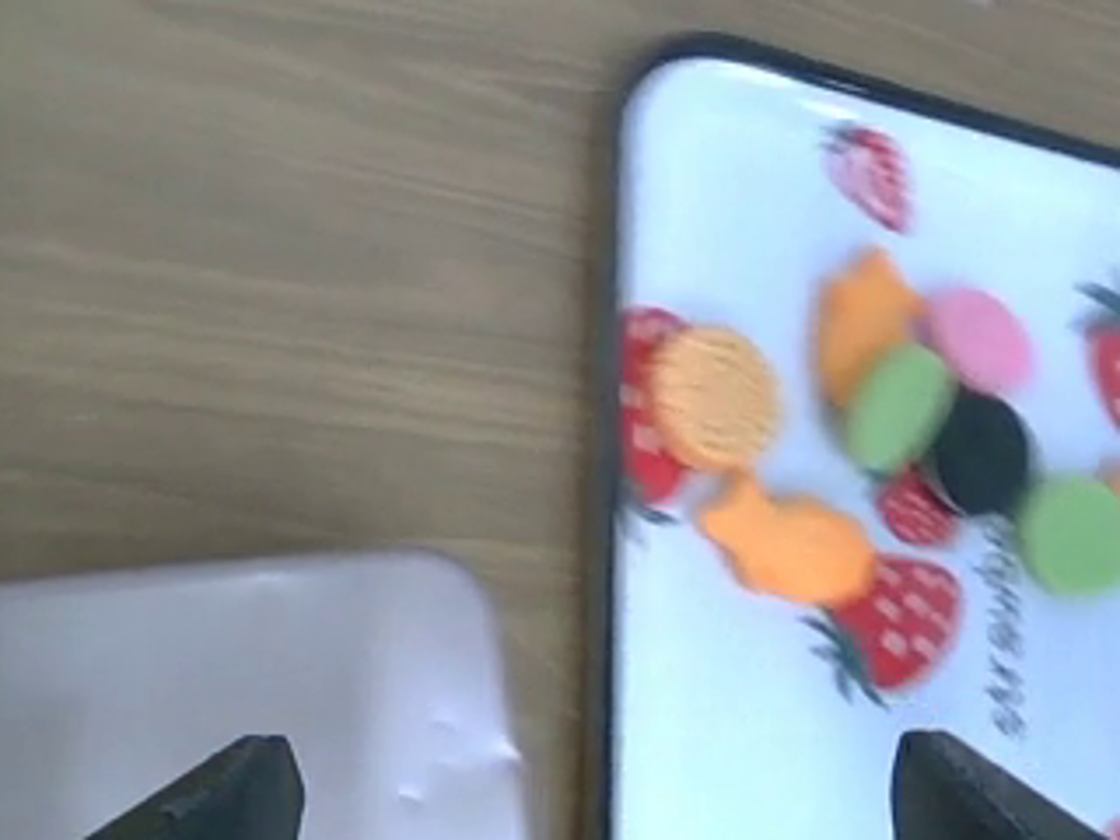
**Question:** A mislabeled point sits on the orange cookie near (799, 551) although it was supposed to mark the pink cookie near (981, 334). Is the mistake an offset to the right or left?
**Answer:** Left.

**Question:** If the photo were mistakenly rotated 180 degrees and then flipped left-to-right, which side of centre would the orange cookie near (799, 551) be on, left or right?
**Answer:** Right.

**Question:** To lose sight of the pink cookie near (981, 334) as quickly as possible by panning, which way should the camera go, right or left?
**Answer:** Left.

